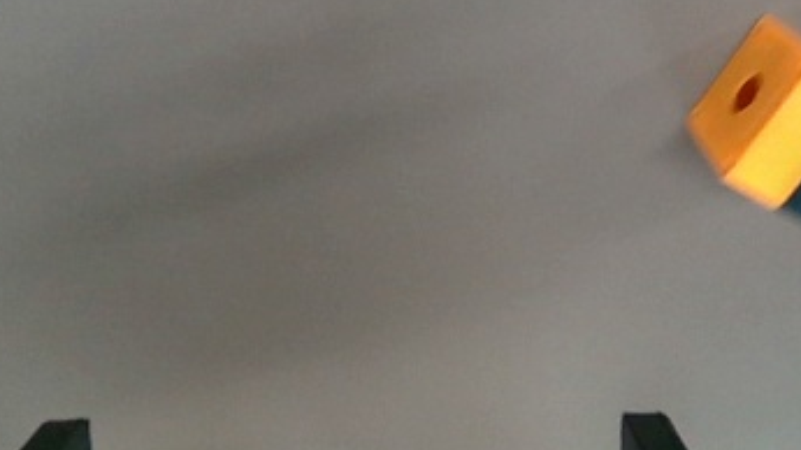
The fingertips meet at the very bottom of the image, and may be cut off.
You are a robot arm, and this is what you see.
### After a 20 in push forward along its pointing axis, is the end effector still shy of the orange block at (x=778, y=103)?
No.

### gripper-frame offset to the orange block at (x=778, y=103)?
Right 18.6 cm, up 3.0 cm and forward 26.6 cm.

